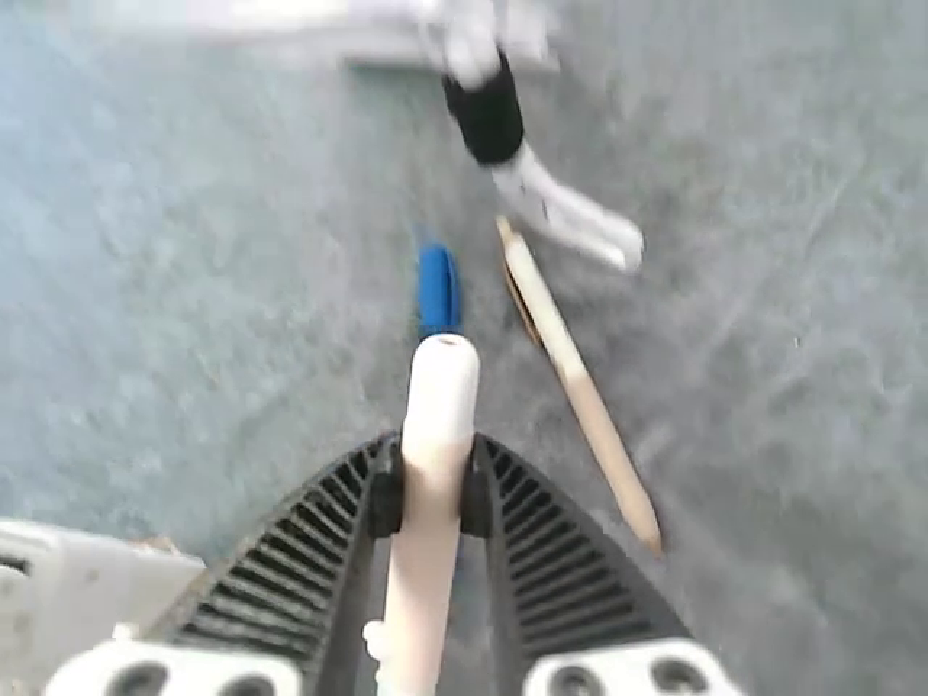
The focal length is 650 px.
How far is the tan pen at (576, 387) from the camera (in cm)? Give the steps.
Real size ≈ 15.2 cm
Endpoints: (497, 224), (658, 554)
Apparent size = √((658 - 497)² + (554 - 224)²) = 367 px
Depth = focal length · real size / apparent size = 650 · 15.2 / 367 = 26.9 cm
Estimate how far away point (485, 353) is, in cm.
27.3
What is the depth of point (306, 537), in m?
0.101
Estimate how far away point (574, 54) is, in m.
0.322
